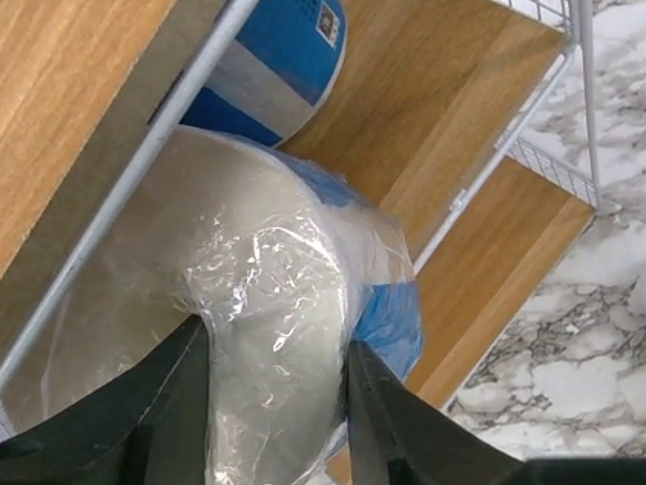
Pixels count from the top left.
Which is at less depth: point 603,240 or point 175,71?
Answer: Point 175,71 is closest.
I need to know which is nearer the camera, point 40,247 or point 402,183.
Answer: The closer one is point 40,247.
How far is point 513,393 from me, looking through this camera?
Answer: It's about 0.450 m away.
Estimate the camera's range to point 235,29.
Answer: Roughly 0.103 m from the viewpoint.
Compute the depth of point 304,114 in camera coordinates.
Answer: 0.262 m from the camera.
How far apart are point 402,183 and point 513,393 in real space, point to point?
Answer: About 0.270 m, straight-line.
